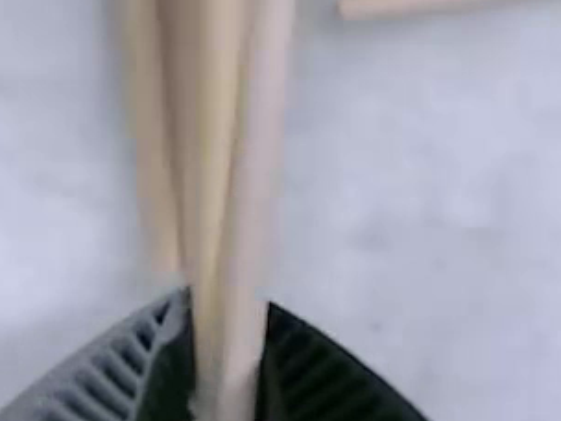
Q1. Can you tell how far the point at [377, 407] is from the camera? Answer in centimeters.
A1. Approx. 11 cm

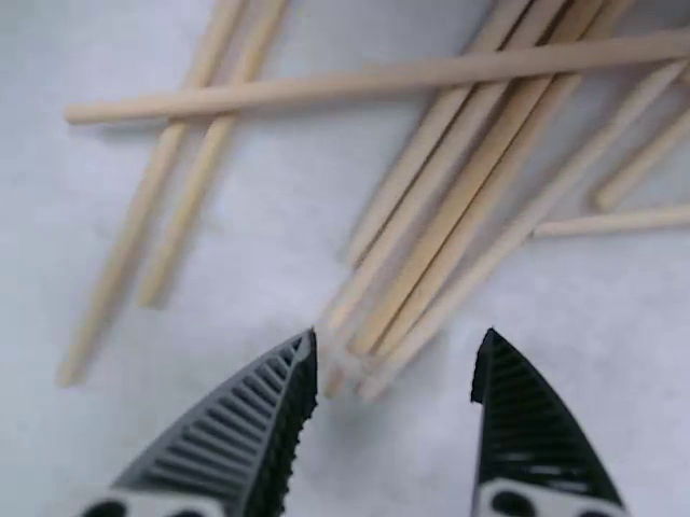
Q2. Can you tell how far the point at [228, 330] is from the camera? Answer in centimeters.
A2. Approx. 14 cm

